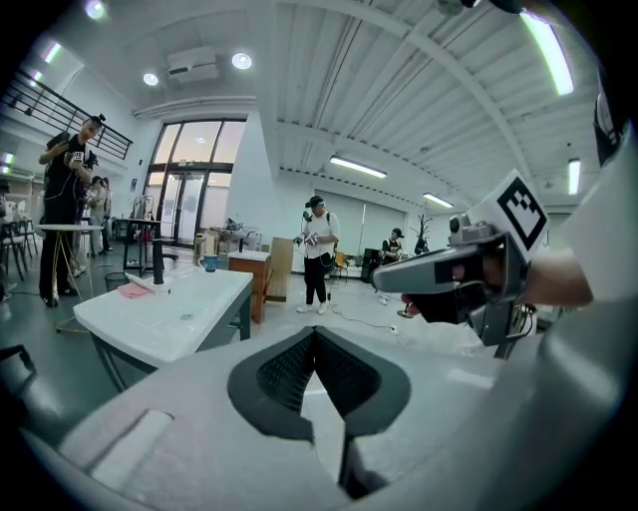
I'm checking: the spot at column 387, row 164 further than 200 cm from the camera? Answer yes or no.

Yes

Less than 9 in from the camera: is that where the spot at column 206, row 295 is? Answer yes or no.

No

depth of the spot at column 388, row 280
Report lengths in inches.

5.5 in

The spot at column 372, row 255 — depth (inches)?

173.3 in

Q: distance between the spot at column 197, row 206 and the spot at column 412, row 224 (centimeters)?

723.4 cm

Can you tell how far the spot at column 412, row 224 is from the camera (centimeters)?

496.9 cm

